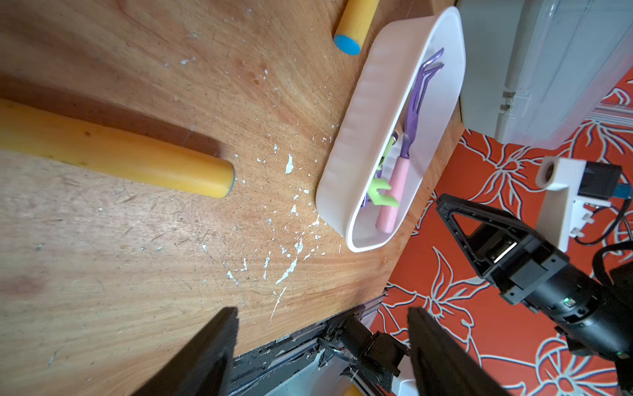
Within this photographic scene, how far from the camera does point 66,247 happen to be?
12.0 cm

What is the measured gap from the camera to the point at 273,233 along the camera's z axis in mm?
237

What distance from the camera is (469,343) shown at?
64.8 centimetres

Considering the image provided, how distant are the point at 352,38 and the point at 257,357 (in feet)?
1.26

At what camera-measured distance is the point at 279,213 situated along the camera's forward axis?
0.758 feet

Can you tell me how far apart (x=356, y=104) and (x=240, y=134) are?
12.5 centimetres

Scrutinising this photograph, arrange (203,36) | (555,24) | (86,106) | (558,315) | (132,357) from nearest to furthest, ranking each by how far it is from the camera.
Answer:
(86,106), (203,36), (132,357), (558,315), (555,24)

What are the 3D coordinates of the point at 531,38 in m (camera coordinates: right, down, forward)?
(0.280, -0.191, 0.293)

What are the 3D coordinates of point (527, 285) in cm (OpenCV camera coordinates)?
(20.3, 8.6, 21.6)

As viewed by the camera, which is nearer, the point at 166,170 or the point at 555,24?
the point at 166,170

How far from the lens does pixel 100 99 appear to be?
0.11 meters

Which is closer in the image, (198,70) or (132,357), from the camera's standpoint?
(198,70)

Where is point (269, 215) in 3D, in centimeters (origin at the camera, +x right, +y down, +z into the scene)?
(-5.0, 2.2, 22.1)

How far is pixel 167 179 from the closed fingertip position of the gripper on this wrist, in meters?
0.11

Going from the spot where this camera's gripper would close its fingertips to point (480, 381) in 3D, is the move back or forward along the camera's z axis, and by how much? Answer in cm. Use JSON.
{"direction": "back", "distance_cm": 3.6}

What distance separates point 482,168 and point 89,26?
88.3cm

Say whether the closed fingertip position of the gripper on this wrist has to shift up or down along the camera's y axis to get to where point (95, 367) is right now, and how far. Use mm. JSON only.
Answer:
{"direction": "down", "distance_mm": 64}

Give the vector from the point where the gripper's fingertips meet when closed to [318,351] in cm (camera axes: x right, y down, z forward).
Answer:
(-0.2, 27.5, 38.5)

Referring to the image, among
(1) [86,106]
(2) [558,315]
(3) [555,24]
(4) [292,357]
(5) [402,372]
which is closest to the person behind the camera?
(1) [86,106]

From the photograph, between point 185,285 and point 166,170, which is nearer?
point 166,170

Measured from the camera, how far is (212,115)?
148 millimetres

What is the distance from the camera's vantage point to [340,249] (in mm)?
375

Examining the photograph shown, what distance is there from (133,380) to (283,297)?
15.7 cm

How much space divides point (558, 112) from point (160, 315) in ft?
2.16

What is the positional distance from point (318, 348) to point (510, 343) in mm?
542

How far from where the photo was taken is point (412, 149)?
33.2 centimetres

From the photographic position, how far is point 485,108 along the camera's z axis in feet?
1.61
